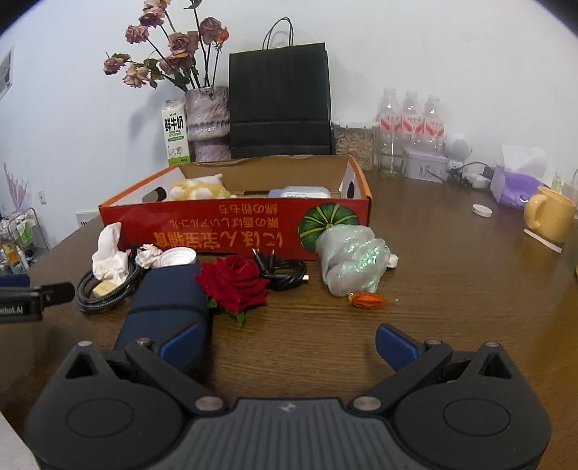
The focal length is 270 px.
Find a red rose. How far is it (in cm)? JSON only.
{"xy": [231, 281], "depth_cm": 20.6}
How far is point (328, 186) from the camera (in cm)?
45.7
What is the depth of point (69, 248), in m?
0.35
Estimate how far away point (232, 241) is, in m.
0.28
